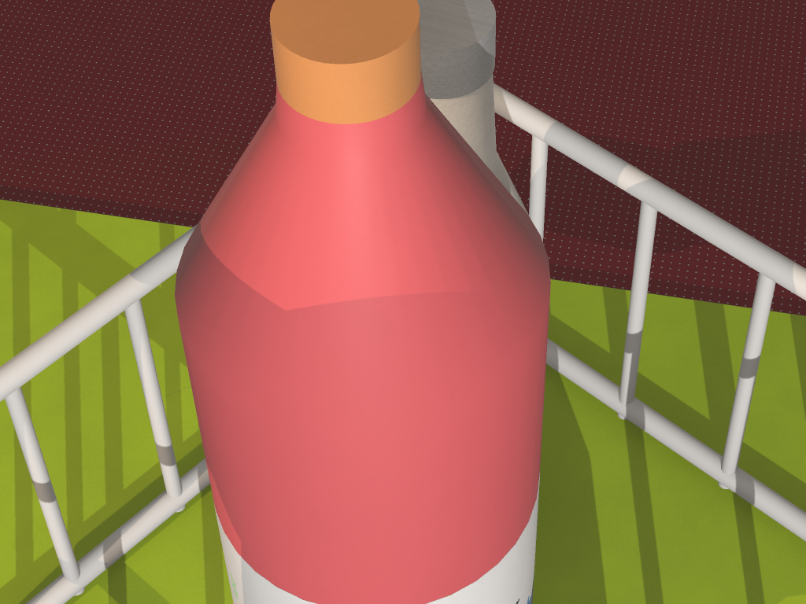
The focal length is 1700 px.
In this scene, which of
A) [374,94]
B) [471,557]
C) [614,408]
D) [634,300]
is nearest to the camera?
[374,94]

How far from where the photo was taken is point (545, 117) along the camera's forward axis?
586mm

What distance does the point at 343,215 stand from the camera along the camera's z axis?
352 mm

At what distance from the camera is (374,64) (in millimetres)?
331

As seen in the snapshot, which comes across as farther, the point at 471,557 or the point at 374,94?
the point at 471,557

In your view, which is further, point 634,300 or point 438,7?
point 634,300

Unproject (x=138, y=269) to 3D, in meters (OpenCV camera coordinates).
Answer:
(-0.085, -0.010, 0.545)

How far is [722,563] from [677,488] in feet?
0.12

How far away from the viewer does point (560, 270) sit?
1623mm

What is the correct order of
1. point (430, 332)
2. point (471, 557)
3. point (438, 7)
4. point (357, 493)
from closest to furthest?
point (430, 332), point (357, 493), point (471, 557), point (438, 7)

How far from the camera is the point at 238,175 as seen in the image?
372 millimetres

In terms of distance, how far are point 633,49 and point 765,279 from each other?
131.6cm

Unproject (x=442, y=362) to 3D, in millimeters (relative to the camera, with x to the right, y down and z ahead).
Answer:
(9, 13, 368)

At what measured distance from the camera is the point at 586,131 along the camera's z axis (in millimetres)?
1747

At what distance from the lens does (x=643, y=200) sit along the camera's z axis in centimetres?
56.6

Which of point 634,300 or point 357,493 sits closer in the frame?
point 357,493

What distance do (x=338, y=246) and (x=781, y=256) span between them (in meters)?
0.23

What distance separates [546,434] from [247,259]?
1.008 feet

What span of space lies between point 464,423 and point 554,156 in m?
1.36

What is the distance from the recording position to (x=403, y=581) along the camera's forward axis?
41.9 cm

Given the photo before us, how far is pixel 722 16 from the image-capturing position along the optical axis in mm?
1861

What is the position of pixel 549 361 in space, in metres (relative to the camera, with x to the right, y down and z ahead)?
(0.058, 0.023, 0.669)

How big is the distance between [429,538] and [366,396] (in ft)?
0.18
